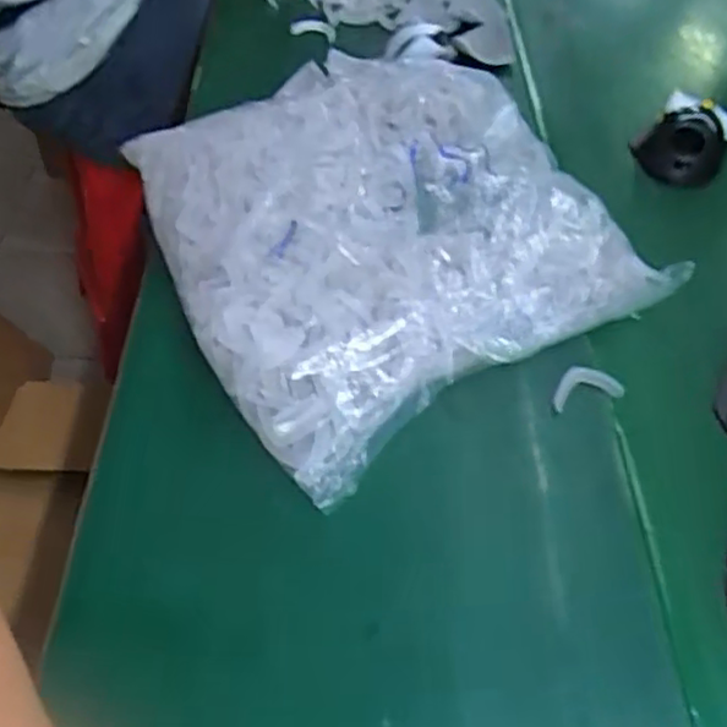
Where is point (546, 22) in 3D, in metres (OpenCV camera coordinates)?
(0.211, -0.393, 0.910)

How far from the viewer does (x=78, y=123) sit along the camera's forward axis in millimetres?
1103

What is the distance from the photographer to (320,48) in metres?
0.856

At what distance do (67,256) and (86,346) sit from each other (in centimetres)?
27.3

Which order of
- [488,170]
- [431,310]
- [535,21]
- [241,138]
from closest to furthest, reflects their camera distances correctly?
[431,310] → [488,170] → [241,138] → [535,21]

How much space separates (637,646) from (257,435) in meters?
0.229

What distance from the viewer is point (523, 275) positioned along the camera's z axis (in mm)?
502

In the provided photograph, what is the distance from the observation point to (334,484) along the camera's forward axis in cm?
43.2

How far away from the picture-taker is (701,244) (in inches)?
44.55

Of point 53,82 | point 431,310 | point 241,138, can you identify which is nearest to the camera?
point 431,310

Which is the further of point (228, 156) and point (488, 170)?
point (228, 156)

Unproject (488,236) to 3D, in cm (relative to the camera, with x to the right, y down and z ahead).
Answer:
(8.3, -8.4, 52.4)

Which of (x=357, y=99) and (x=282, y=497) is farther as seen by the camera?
(x=357, y=99)

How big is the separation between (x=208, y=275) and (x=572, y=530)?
0.901 feet

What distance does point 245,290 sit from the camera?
0.513 m

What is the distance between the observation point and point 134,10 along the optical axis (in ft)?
3.348

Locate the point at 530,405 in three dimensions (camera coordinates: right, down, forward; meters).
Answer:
(0.098, 0.025, 0.466)

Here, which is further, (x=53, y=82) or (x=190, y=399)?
(x=53, y=82)

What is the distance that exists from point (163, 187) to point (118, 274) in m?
0.795

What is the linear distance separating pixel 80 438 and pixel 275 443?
0.681 m

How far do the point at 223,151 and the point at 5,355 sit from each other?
82.9 centimetres

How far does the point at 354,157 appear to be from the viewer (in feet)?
1.989

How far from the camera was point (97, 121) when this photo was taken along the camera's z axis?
3.346 ft
